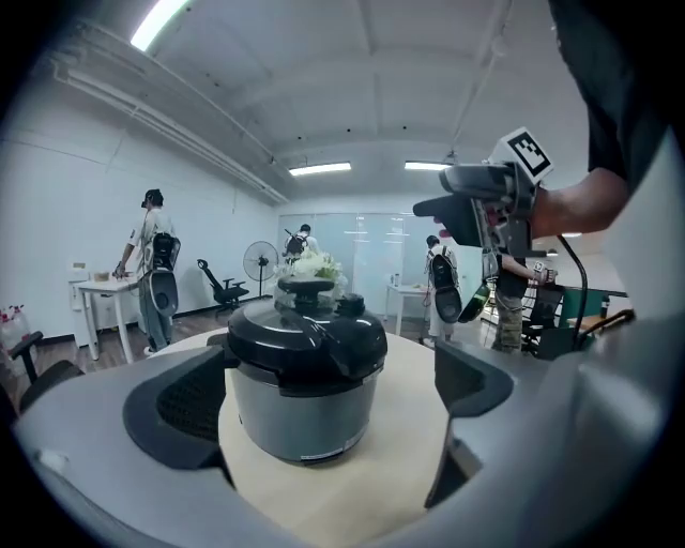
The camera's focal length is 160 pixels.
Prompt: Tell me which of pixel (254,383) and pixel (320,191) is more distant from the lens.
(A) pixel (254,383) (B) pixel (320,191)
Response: B

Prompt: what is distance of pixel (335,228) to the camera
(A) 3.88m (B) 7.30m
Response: A

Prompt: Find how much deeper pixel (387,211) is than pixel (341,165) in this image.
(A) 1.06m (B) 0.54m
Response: A

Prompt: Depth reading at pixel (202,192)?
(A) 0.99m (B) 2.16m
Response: B

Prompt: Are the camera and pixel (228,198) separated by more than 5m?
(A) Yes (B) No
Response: B

